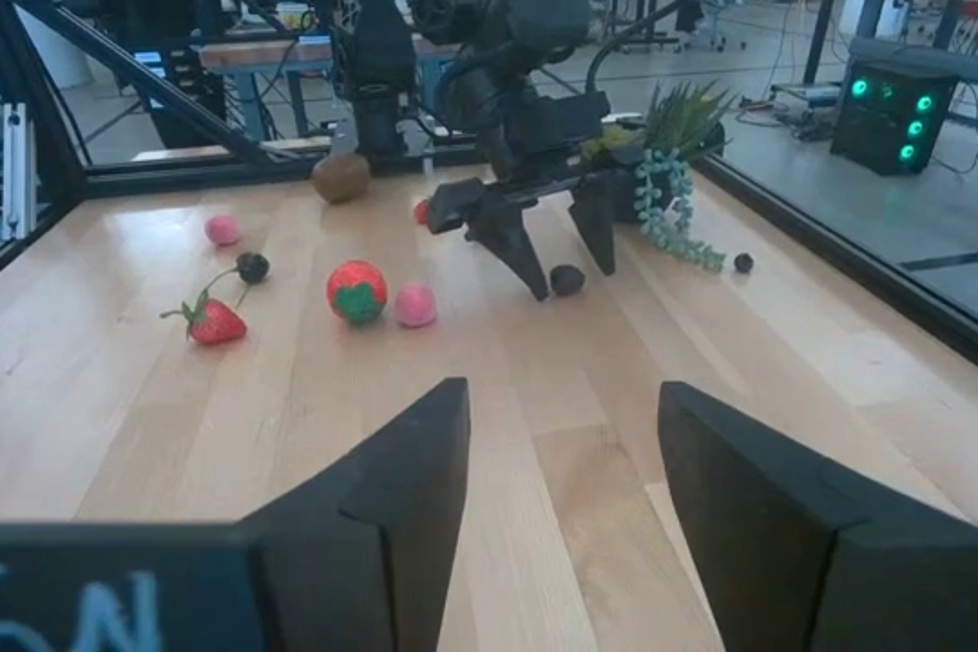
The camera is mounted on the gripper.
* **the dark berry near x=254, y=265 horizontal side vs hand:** left
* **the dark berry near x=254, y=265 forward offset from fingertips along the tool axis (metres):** 0.361
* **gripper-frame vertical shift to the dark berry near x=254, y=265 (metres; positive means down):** 0.067
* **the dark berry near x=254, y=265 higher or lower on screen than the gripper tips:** higher
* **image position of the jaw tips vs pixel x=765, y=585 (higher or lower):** higher
